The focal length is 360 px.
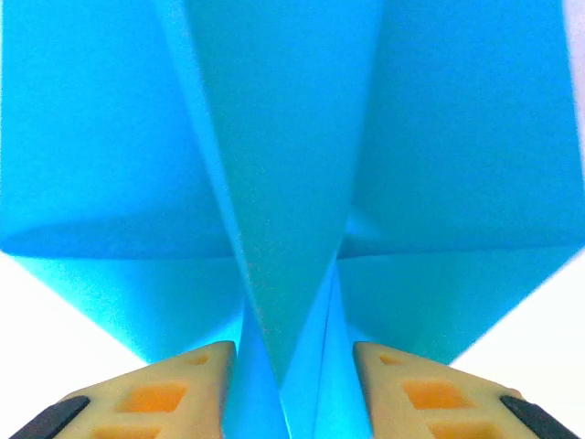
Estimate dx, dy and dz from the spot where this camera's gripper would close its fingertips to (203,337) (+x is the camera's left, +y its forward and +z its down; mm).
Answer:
(26, 10, -2)

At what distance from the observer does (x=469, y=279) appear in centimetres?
9.9

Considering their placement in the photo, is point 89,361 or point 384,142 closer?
point 384,142

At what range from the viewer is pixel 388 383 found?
69 millimetres

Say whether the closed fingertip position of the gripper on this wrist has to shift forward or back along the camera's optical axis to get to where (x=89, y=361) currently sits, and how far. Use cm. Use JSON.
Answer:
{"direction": "forward", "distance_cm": 3.0}

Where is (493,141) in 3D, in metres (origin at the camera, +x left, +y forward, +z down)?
(-0.049, 0.087, -0.020)

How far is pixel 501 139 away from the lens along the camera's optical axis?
0.087 meters

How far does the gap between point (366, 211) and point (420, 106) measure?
0.093ft

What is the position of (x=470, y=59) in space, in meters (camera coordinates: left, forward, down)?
(-0.040, 0.080, -0.037)

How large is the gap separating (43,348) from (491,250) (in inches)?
5.76

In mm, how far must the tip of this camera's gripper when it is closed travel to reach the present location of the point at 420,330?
35

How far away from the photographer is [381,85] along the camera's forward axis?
0.273 feet

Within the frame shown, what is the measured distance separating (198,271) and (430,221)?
0.210 feet

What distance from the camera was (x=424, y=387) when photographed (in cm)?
7.1

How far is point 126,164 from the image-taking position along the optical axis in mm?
87

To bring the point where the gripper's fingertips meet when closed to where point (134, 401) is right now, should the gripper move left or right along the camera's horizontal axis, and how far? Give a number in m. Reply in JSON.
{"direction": "left", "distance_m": 0.031}

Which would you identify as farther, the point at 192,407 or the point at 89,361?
the point at 89,361

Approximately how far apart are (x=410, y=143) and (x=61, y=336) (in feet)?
0.410

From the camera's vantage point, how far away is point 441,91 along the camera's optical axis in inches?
3.27

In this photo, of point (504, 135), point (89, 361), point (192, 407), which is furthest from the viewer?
point (89, 361)

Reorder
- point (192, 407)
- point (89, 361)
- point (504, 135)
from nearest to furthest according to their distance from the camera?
1. point (192, 407)
2. point (504, 135)
3. point (89, 361)

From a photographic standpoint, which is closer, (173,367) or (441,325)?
(173,367)

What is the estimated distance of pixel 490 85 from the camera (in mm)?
82

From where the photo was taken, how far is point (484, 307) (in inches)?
3.94

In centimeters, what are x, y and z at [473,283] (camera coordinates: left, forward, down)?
(-5.0, 9.9, 1.7)

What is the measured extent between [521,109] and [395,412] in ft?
0.240
